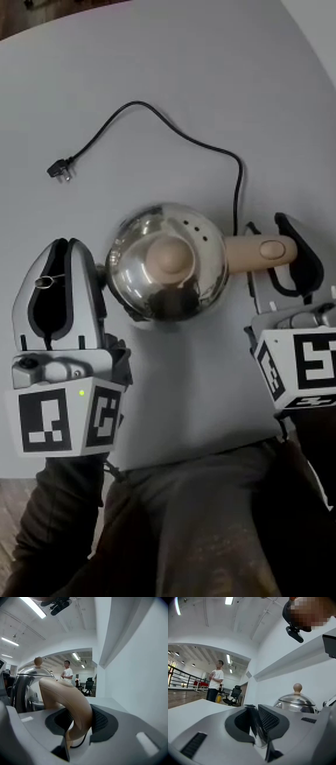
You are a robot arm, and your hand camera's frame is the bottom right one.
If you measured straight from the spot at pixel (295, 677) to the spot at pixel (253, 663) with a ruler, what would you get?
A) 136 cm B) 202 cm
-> A)
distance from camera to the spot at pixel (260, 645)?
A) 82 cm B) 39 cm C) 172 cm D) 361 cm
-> C)
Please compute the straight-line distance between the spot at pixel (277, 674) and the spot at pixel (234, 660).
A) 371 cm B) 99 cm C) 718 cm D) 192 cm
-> A)
